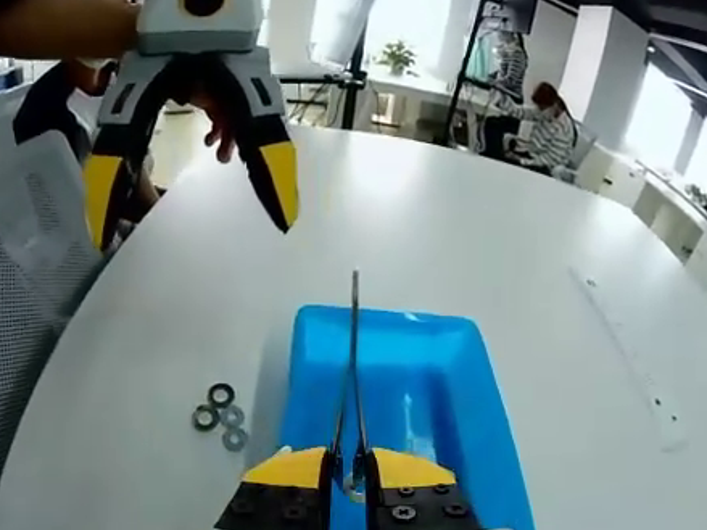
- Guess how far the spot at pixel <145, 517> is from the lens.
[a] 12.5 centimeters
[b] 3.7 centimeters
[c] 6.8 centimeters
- a
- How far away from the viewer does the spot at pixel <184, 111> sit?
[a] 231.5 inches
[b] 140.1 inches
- b
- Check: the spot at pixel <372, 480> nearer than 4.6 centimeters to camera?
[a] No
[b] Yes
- a
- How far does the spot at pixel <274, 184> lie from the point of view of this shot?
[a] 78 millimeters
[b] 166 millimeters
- b
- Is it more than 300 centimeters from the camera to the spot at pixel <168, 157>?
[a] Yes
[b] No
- b
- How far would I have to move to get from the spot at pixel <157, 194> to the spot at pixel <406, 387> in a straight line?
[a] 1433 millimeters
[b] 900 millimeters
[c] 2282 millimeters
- b
